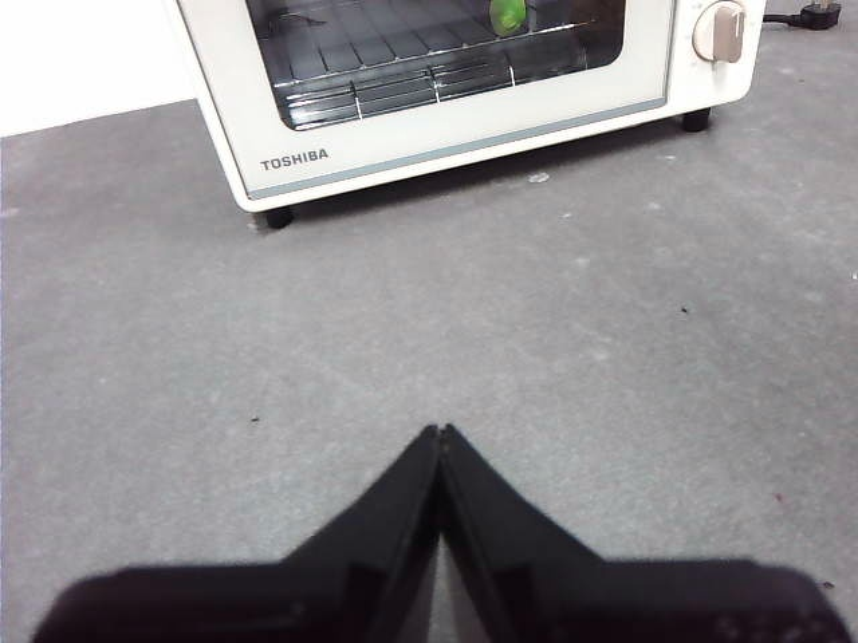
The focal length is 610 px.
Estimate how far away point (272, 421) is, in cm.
28.5
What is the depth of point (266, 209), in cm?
39.5
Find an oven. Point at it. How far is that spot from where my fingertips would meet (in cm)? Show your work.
Where the fingertips would meet: at (444, 468), depth ≈ 12.3 cm
Oven: at (443, 141), depth ≈ 40.0 cm
Forward = object depth − fingertip depth = 40.0 − 12.3 = 27.7 cm
Right of the fingertips ≈ 0.1 cm
Down from the fingertips ≈ -14.9 cm
Total distance = √(forward² + right² + down²) = √(27.7² + 0.1² + (-14.9)²) = 31.5 cm
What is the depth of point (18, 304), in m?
0.392
